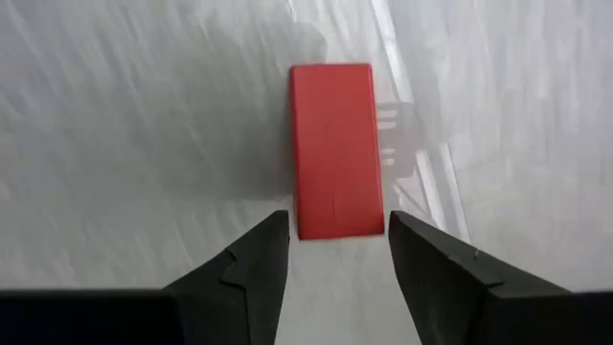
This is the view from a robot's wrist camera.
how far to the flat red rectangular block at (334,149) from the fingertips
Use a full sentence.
The straight-line distance between the gripper tips and the flat red rectangular block at (334,149) is 2.8 cm.
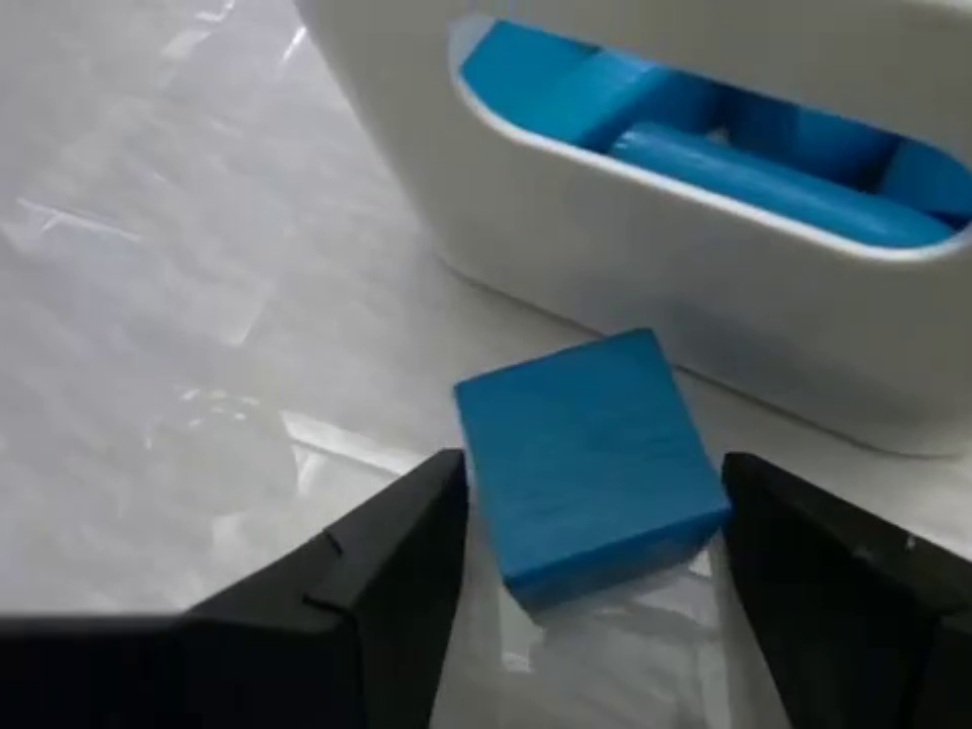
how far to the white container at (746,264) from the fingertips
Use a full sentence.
The straight-line distance between the gripper tips and the white container at (746,264) is 4.5 cm.
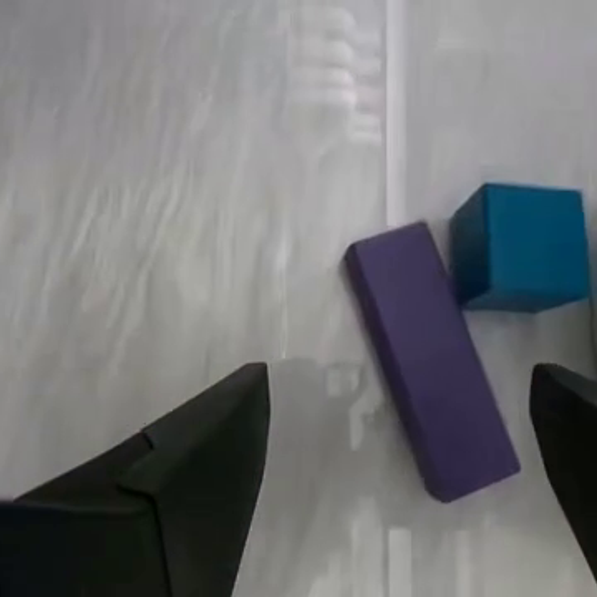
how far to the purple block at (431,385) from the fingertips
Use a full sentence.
The straight-line distance between the gripper tips and the purple block at (431,385) is 4.2 cm.
